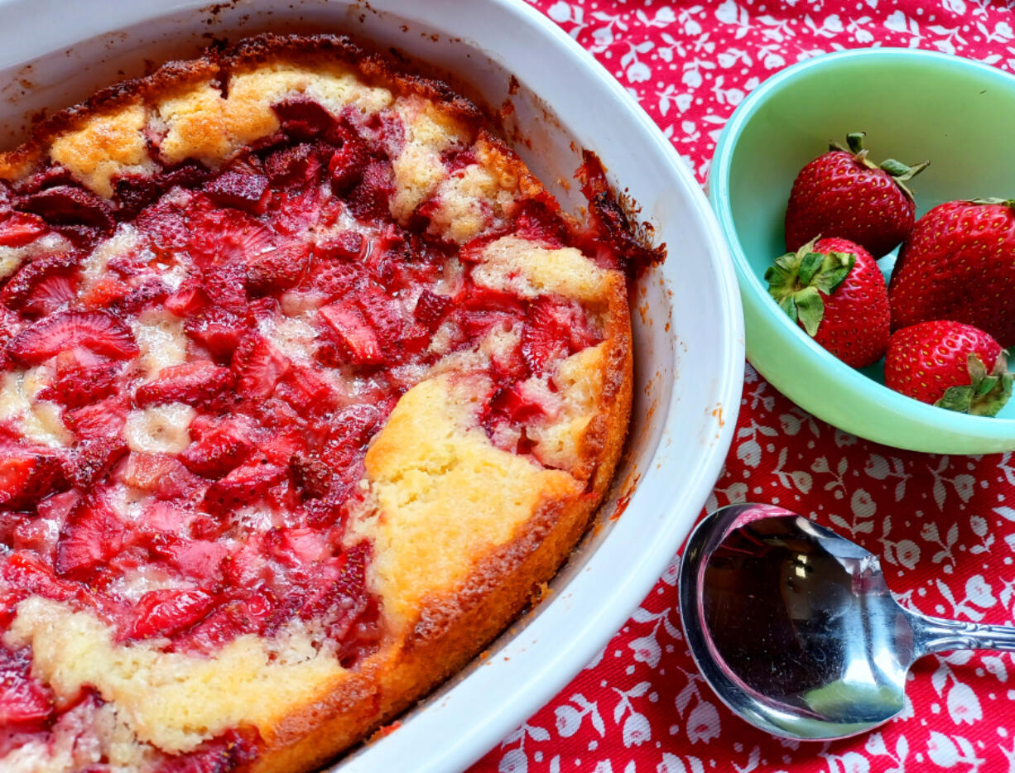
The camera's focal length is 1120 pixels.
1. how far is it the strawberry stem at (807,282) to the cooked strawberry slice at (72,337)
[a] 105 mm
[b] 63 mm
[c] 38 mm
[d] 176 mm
d
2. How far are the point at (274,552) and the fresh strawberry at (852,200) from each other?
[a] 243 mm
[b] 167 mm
b
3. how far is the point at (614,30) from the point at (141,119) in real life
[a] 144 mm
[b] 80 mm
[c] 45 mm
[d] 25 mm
a
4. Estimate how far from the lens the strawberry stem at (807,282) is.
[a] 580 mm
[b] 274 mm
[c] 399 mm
b
